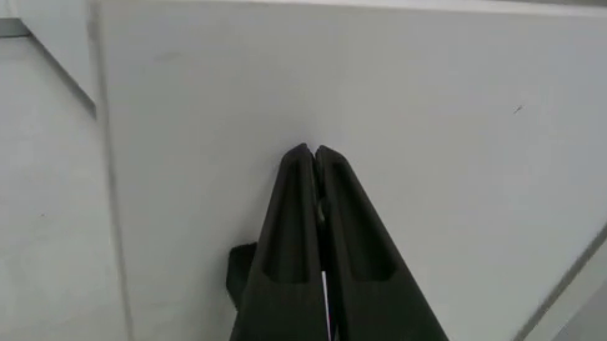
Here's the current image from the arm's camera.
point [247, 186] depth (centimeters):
13.5
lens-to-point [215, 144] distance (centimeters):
12.0
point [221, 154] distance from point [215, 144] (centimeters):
0.4
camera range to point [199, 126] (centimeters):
11.4
